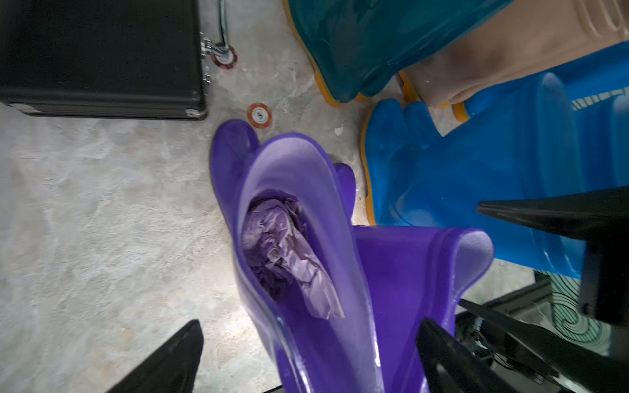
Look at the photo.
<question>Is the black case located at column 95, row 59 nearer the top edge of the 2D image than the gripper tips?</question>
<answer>Yes.</answer>
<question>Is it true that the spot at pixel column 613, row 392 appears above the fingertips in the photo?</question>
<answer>No.</answer>
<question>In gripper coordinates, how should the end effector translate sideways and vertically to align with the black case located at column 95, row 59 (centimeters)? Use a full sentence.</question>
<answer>Aligning the claw with the black case located at column 95, row 59 in the gripper frame takes 24.4 centimeters left and 11.0 centimeters up.</answer>
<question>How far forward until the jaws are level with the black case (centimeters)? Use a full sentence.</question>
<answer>In the gripper's forward direction, the gap from the tips to the black case measures 22.9 centimeters.</answer>
